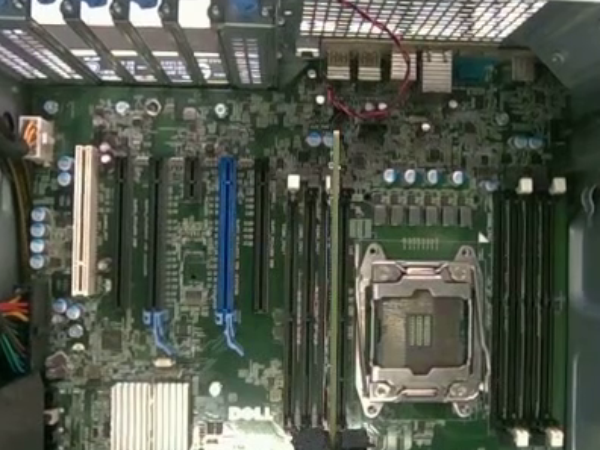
- Along the viewing direction, how far away is the CPU socket at pixel (420,325)?
A. 17.5 cm
B. 35.5 cm
- B. 35.5 cm
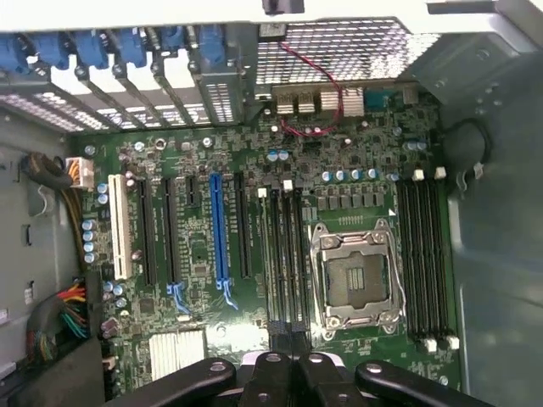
- Along the viewing direction, how far away is the processor socket at pixel (357,275)?
A. 29.5 cm
B. 62.3 cm
- A. 29.5 cm
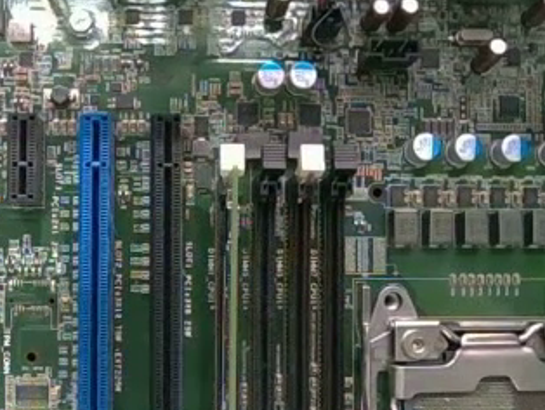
- Along the viewing direction, how far away is the motherboard at pixel (32,353)?
A. 19.1 cm
B. 26.9 cm
- A. 19.1 cm
